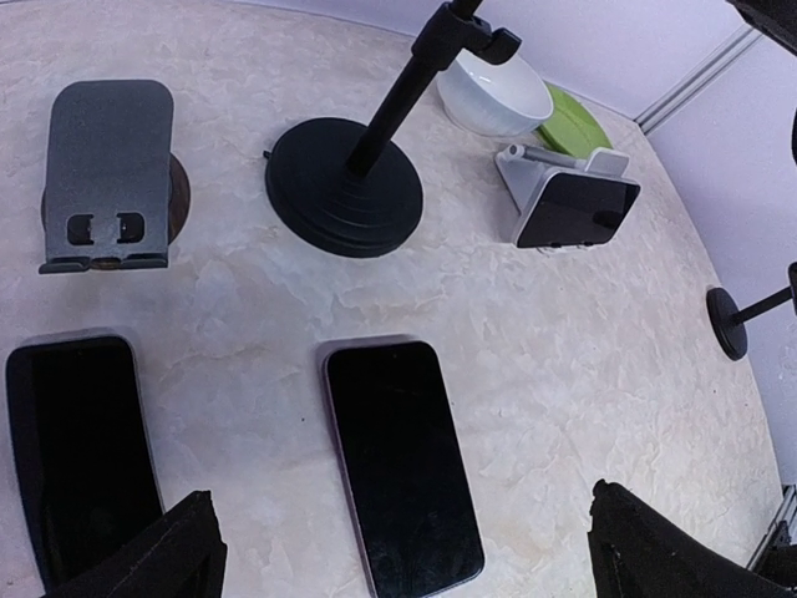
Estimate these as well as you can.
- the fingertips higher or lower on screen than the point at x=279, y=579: higher
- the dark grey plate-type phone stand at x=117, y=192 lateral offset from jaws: left: 14 cm
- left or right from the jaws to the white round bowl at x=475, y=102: right
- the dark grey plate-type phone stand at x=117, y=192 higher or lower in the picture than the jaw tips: higher
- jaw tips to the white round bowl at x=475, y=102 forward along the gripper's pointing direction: 31 cm
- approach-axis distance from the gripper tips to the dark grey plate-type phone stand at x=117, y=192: 13 cm
